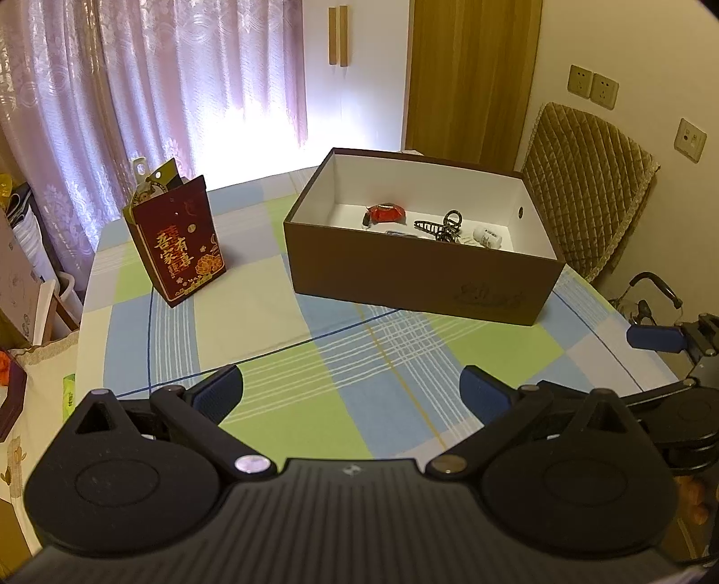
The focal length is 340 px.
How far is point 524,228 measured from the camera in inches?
19.19

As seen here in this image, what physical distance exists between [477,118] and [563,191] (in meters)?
0.339

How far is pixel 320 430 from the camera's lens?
324 mm

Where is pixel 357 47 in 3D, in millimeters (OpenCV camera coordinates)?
(14, -738, 838)

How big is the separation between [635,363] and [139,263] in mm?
822

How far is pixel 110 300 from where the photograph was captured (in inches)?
17.25

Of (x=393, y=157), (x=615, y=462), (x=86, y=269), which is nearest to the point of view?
(x=615, y=462)

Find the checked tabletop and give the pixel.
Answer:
(279, 324)

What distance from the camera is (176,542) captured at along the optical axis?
35 millimetres

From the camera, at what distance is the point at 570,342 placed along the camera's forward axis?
15.57 inches

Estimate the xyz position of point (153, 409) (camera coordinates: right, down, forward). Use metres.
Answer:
(-0.057, 0.035, 0.079)

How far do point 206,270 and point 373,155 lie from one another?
0.331m

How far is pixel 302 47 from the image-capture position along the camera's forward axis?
1.192 metres

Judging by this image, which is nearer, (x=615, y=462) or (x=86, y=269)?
(x=615, y=462)

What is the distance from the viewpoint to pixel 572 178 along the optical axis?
2.603 ft

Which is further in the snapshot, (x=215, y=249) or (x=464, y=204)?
(x=464, y=204)

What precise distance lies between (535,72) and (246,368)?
1.157m

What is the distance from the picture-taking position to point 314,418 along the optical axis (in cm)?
33.5
